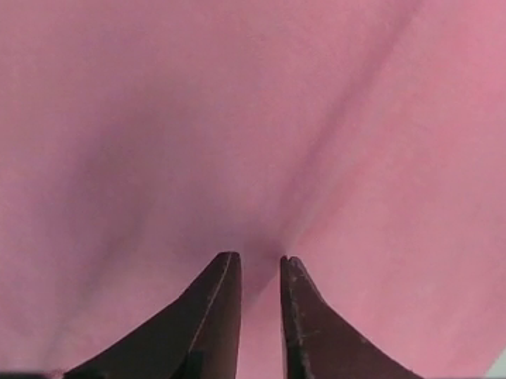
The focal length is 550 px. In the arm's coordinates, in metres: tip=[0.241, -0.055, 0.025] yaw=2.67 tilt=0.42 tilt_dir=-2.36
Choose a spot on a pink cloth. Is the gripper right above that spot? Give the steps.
Pink cloth: at (391, 57)
Spot straight below the gripper: (254, 237)
Gap right in the picture ≈ 0.037 m
Gap up in the picture ≈ 0.051 m
Picture right, in the arm's axes = (cos(yaw), sin(yaw)) = (cos(2.67), sin(2.67)) = (-0.891, 0.454)
Picture up, in the arm's axes = (-sin(yaw), cos(yaw)) = (-0.454, -0.891)
Move = gap right · picture right + gap up · picture up = 0.037 · (-0.891, 0.454) + 0.051 · (-0.454, -0.891) = (-0.056, -0.029) m
New position = tip + move = (0.241, -0.055) + (-0.056, -0.029) = (0.185, -0.084) m
Length of the move = √((-0.056)² + (-0.029)²) = 0.063 m
Lined up (within 0.02 m)? 0.063 ≥ 0.02, so no
